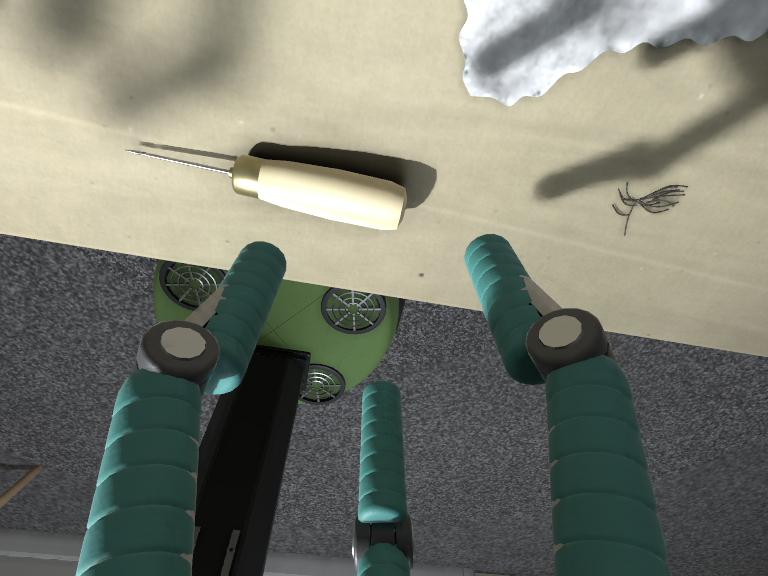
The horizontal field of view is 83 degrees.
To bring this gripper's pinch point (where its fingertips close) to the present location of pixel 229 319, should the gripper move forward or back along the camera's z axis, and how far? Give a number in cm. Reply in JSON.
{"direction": "back", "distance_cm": 3.7}

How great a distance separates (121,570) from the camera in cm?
5.2

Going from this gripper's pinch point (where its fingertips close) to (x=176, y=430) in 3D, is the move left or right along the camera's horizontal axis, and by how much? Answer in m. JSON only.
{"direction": "left", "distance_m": 0.032}

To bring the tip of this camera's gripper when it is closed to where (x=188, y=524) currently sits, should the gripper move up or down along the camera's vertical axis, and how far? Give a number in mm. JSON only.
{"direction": "down", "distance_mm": 22}

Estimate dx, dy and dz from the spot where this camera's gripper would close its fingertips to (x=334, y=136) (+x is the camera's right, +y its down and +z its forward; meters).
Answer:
(-0.022, -0.086, 0.080)

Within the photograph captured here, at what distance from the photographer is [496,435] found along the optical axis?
59.89 inches

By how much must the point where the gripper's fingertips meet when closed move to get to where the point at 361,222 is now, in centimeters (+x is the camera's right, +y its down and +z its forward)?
(-0.9, -4.4, 8.0)

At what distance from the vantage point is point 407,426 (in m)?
1.490

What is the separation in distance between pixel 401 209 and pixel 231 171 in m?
0.084

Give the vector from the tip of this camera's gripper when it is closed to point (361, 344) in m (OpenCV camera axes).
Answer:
(-0.048, 0.114, 0.833)

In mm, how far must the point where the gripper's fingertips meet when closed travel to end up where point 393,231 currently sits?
118

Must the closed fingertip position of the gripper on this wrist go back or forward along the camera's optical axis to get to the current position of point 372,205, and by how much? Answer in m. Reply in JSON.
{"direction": "forward", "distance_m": 0.073}

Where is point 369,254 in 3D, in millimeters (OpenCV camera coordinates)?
(-8, -19, 247)

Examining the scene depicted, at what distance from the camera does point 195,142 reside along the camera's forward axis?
0.691ft

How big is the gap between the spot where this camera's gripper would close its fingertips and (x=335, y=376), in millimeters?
906

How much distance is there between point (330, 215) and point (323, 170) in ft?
0.070

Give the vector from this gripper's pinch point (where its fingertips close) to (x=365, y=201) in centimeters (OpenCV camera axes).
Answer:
(-0.7, -5.3, 7.3)

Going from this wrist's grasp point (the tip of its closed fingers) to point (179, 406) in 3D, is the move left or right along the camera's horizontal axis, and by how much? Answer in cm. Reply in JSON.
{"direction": "left", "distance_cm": 3.2}

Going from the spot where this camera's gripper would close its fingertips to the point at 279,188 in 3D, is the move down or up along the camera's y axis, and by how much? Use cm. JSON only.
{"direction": "up", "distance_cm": 5.9}

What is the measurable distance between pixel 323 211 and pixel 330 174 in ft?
0.058
